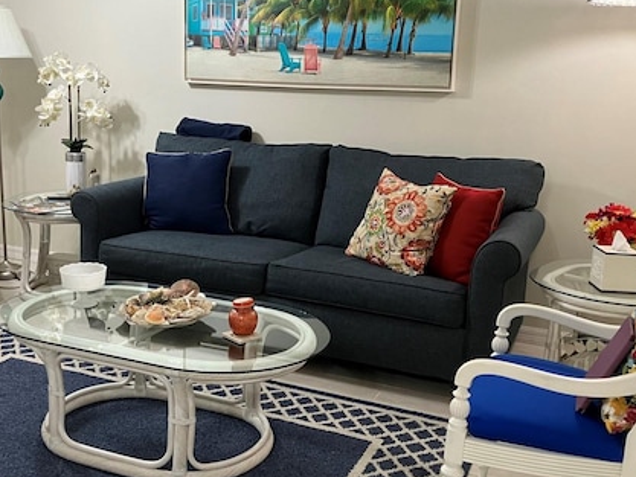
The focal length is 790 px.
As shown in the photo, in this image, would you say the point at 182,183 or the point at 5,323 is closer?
the point at 5,323

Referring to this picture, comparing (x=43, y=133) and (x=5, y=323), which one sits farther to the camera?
(x=43, y=133)

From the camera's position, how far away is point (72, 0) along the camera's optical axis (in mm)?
4747

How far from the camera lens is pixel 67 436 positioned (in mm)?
2739

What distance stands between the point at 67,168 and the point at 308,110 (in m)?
1.45

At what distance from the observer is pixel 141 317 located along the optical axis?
2.65m

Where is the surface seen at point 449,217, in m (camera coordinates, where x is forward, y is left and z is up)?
(3.46, -0.56, 0.09)

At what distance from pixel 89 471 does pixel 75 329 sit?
18.6 inches

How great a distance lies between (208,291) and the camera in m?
3.65

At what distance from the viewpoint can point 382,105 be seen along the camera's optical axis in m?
4.20

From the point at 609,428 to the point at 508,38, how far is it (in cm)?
232

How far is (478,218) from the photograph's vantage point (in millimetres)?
3404

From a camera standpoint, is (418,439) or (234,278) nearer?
(418,439)

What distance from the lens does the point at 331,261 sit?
355 centimetres

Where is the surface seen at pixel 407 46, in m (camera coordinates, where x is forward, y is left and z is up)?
(4.05, -0.45, 0.98)

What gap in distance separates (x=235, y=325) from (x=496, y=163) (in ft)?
5.72

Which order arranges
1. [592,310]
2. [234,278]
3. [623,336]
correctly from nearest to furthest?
[623,336] < [592,310] < [234,278]

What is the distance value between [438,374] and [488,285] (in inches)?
17.2

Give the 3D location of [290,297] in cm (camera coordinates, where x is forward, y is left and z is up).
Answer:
(350, 12, -26)

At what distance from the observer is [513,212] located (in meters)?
3.68

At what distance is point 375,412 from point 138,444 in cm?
95

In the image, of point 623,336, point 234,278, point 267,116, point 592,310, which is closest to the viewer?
point 623,336

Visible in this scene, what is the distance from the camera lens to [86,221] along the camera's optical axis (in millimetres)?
3839
